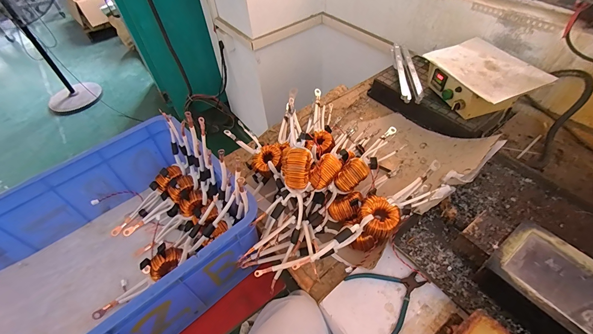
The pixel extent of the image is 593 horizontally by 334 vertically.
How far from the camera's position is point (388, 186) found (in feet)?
2.35

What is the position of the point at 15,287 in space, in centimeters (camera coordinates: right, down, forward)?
(-62.5, 26.9, 63.4)

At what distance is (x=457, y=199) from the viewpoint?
649 mm

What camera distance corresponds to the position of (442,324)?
49.4 cm

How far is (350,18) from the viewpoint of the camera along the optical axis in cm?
118.2

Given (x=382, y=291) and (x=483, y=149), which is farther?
(x=483, y=149)

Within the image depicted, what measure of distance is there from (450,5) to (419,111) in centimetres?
34.4

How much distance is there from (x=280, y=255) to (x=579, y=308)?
0.49m

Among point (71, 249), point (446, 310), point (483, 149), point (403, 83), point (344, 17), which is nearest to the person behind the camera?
point (446, 310)

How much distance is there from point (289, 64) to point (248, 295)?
1.04 m

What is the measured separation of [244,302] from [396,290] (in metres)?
0.31

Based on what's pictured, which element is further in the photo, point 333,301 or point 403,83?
point 403,83

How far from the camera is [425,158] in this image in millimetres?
749

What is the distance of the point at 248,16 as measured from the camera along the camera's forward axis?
3.598 feet

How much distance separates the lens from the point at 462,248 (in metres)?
0.54

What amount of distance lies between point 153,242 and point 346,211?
0.47 meters

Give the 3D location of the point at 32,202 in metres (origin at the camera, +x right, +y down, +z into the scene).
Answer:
(-0.574, 0.078, 0.620)

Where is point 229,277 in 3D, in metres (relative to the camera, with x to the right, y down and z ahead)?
(-0.144, 0.238, 0.616)

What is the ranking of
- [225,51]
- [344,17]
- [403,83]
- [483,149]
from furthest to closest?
[225,51] > [344,17] > [403,83] > [483,149]

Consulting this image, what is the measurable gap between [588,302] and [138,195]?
954mm

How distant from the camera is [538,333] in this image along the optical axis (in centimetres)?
45.7

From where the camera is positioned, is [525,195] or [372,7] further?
[372,7]

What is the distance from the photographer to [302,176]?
0.55m
